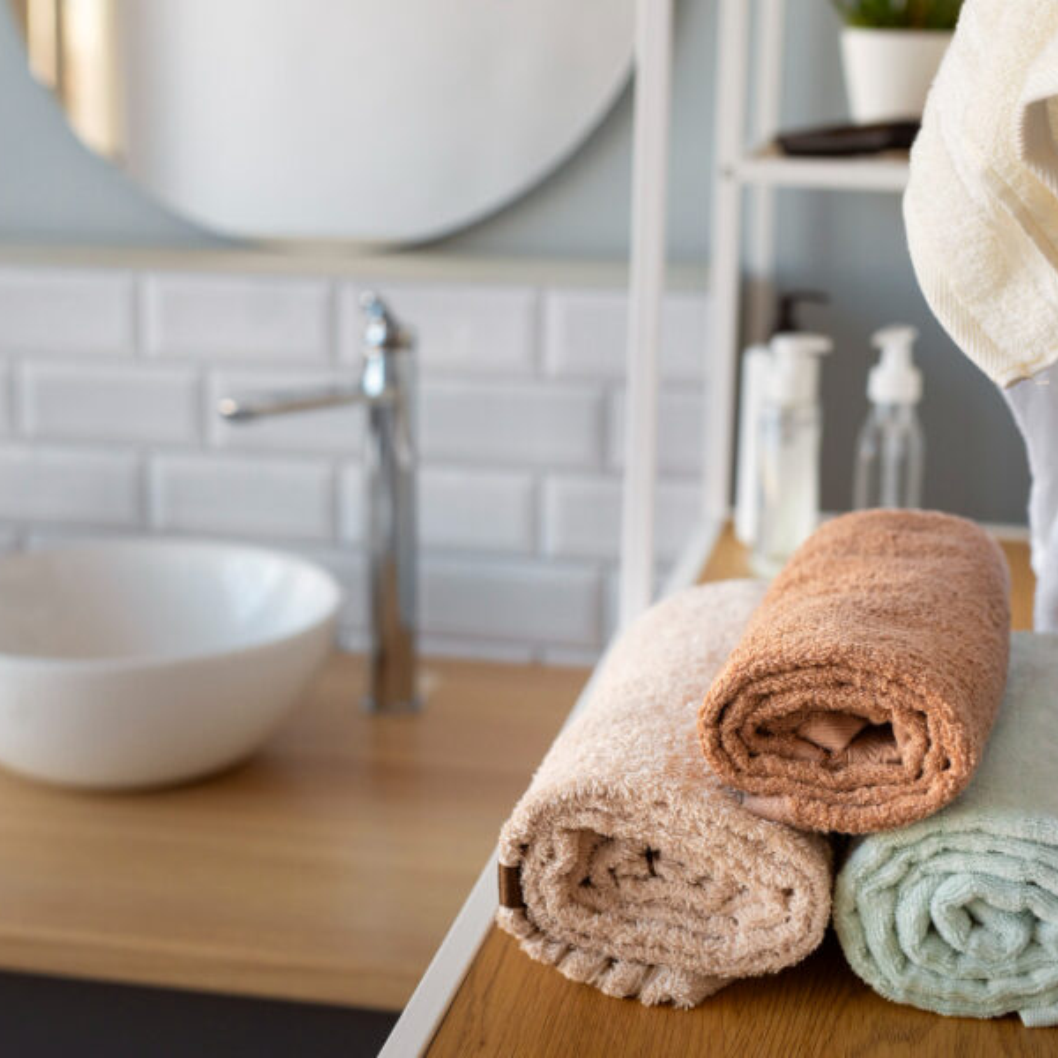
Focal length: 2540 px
gripper opening for the white plant pot near (889,71)	0.08m.
the rolled peach towel near (656,831) est. width	0.15m.
far object the white plastic bottle near (789,448) vs the rolled peach towel near (656,831)	The white plastic bottle.
